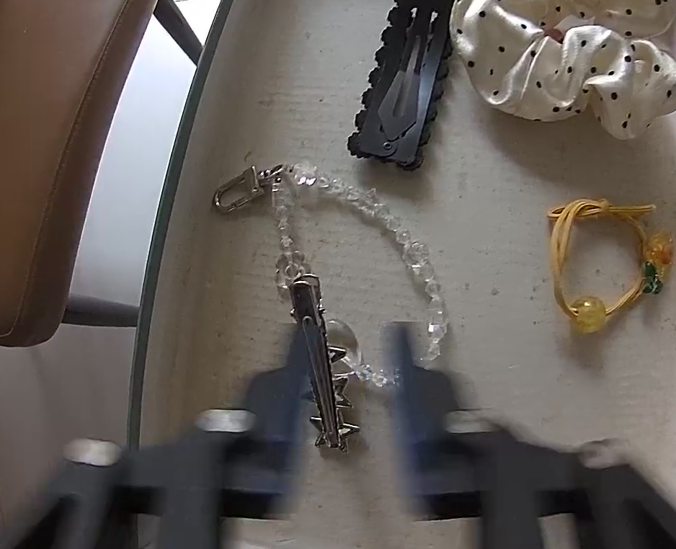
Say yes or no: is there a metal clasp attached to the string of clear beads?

Yes, a silver metal clasp is attached to the clear beads.

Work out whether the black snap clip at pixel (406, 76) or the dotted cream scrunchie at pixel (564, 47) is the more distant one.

black snap clip

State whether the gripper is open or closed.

The gripper is open, with a gap between its two jaws.

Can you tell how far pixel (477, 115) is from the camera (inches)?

6.2

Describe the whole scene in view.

Several small accessories are spread out on a pale surface with a dark green edge, including hair accessories, a clear beaded strap and a silver clip with star shapes. Part of a brown seat shows at the left. The blurry dark jaws of a gripper reach in from the bottom.

